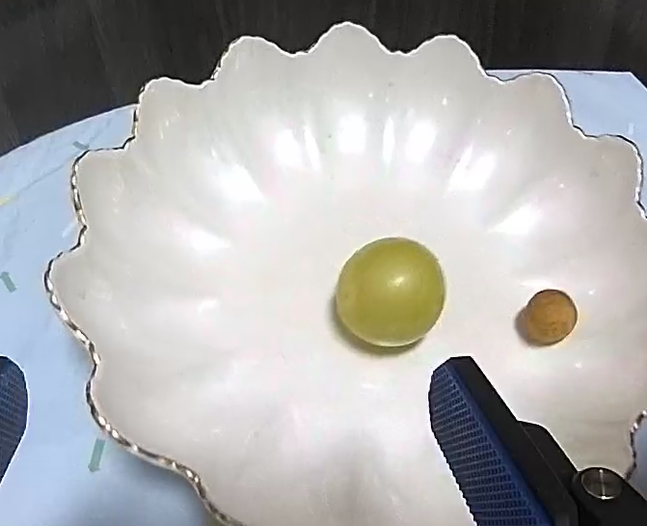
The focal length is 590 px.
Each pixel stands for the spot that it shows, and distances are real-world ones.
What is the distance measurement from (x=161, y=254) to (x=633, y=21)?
425 millimetres

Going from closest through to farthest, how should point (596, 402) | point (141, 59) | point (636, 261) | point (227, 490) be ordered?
point (227, 490), point (596, 402), point (636, 261), point (141, 59)

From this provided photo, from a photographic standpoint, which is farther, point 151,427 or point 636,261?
point 636,261

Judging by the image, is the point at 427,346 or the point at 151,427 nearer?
the point at 151,427

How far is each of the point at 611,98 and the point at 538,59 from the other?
0.447ft

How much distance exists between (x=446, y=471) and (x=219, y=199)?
17.9 centimetres

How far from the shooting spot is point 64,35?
0.380 m

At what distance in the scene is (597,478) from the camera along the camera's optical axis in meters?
0.080

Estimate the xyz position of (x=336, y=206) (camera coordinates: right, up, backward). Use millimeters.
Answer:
(7, 32, -331)

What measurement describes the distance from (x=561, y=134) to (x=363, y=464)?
20.2cm

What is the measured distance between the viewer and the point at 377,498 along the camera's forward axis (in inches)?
8.88

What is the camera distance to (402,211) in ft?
1.088

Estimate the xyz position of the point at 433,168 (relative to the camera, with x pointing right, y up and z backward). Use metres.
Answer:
(0.065, 0.054, -0.340)

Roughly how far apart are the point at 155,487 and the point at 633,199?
26.2 cm

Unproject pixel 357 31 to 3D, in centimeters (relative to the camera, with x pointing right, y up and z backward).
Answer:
(2.3, 13.4, -32.9)

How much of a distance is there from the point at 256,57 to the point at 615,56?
34.0cm

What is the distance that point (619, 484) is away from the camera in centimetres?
7.8

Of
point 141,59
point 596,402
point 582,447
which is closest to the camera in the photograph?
point 582,447

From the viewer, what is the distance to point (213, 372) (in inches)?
10.22

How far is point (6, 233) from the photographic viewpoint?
308 millimetres

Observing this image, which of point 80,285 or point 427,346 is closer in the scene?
point 80,285

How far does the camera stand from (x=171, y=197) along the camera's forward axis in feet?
0.955

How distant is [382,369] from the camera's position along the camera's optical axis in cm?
27.1
